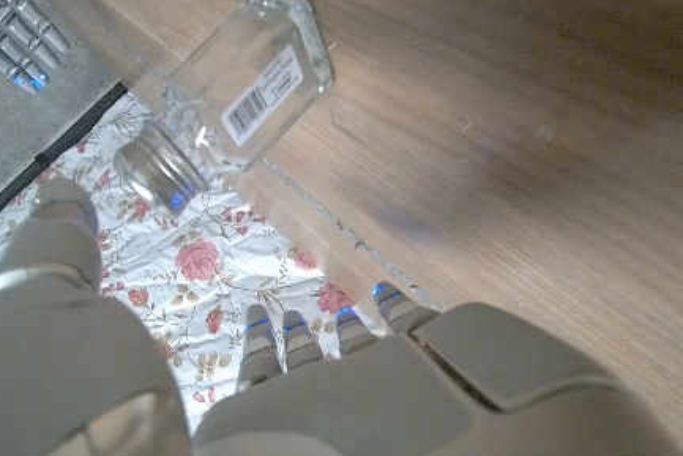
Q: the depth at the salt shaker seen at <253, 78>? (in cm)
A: 13.5 cm.
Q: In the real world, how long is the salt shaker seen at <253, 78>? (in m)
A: 0.093 m.
